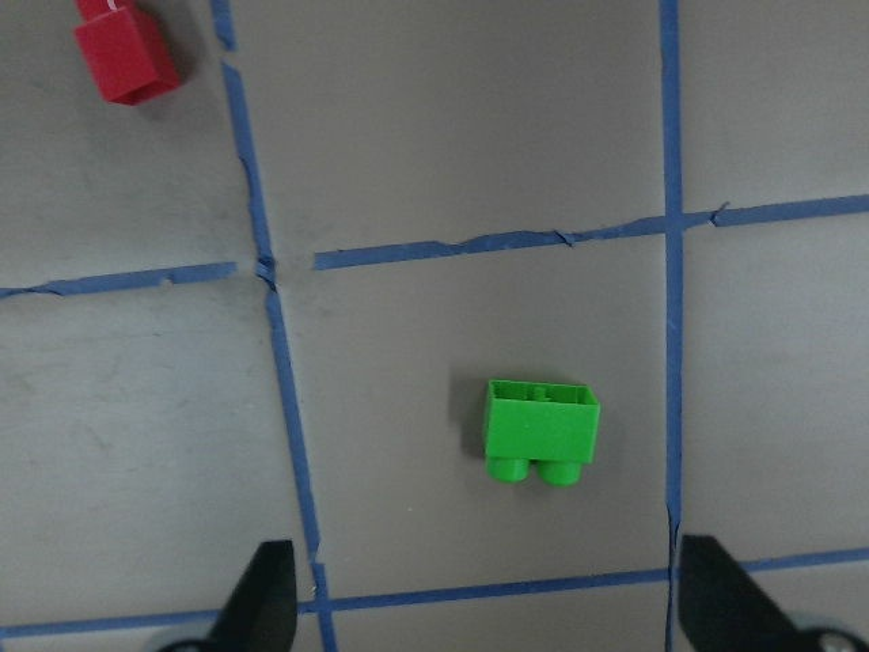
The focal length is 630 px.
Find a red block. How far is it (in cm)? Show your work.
Location: (122, 44)
Edges: (87, 61), (158, 30)
Size in pixels = √((158 − 87)² + (61 − 30)²) = 77 px
True size ≈ 3.8 cm
Distance = focal length × true size / size in pixels = 630 × 3.8 / 77 = 31.1 cm
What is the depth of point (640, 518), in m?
0.416
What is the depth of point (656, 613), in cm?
43.7
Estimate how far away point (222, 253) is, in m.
0.366
